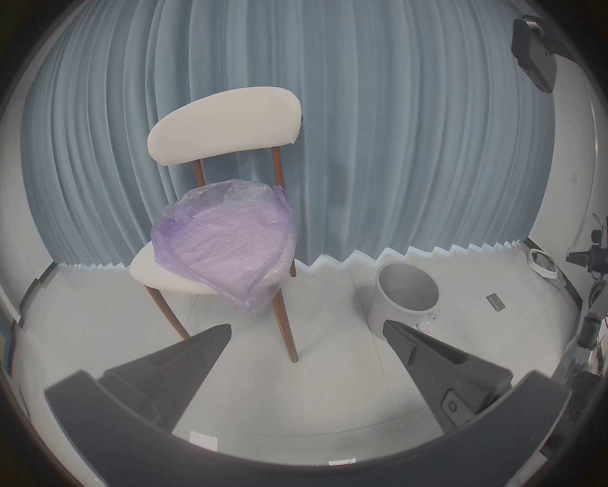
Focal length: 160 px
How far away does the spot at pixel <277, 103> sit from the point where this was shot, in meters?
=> 0.341 meters
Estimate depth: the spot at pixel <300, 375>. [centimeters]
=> 45.6 centimeters
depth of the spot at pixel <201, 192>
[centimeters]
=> 39.6 centimeters
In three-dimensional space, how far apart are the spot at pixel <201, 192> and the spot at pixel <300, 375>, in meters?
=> 0.642 meters
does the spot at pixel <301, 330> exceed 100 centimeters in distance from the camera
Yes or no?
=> no
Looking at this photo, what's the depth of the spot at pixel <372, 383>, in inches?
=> 16.3 inches
